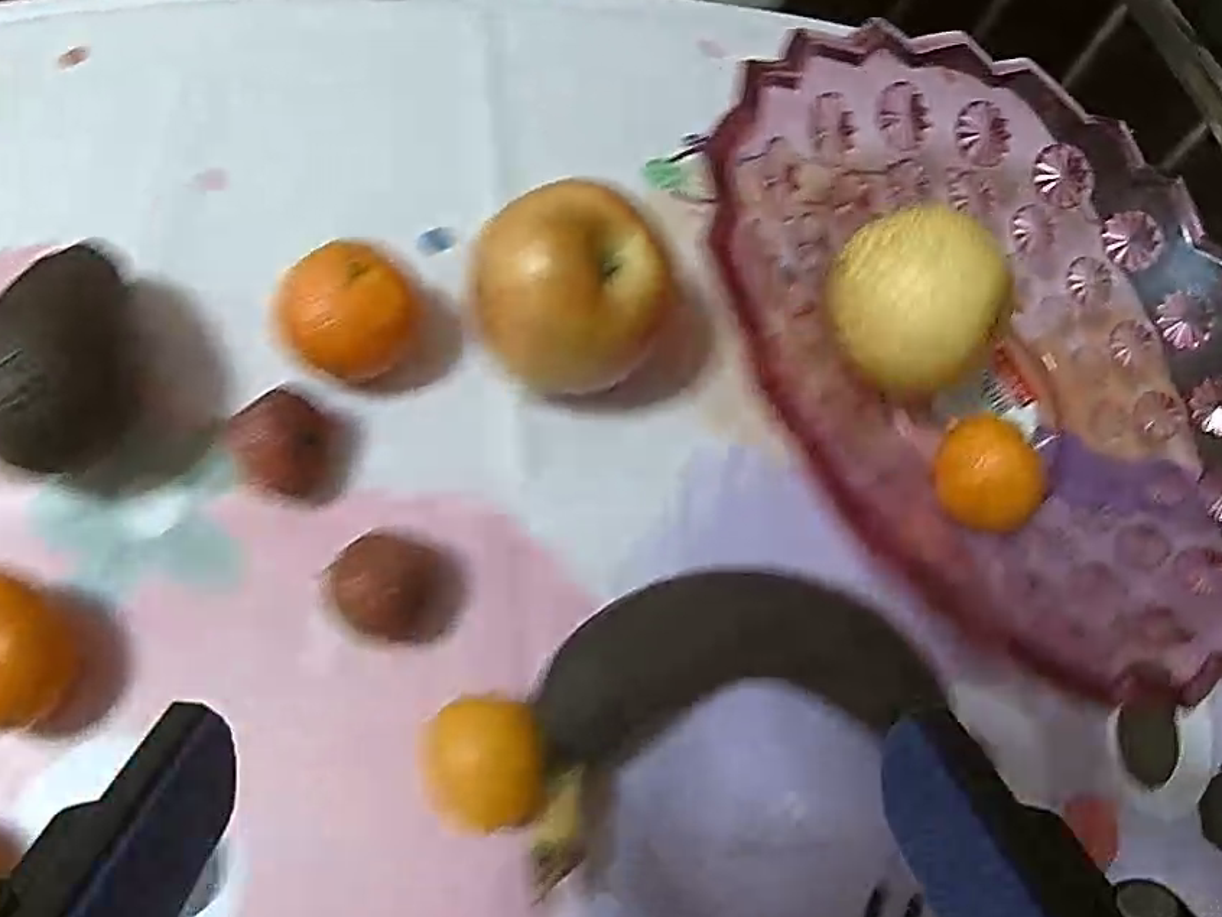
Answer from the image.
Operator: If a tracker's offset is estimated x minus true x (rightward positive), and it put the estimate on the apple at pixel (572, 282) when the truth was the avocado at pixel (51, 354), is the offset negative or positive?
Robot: positive
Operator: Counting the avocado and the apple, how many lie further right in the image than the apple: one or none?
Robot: none
